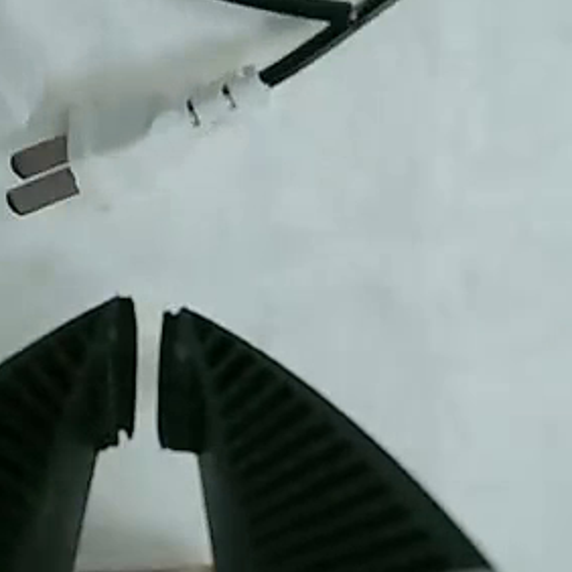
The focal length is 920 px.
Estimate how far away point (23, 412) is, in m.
0.110
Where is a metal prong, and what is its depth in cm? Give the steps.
Location: (51, 189)
Edge pixels: (11, 204), (75, 179)
Size in pixels = √((75 - 11)² + (204 - 179)²) = 69 px
Actual size ≈ 1.5 cm
Distance from the camera = focal length · actual size / size in pixels = 920 · 1.5 / 69 = 20.0 cm
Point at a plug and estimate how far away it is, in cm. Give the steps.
Location: (114, 145)
Edge pixels: (14, 170), (236, 119)
Size in pixels = √((236 - 14)² + (170 - 119)²) = 228 px
Actual size ≈ 4.8 cm
Distance from the camera = focal length · actual size / size in pixels = 920 · 4.8 / 228 = 19.4 cm
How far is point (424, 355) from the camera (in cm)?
21.9
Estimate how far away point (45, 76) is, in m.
0.184
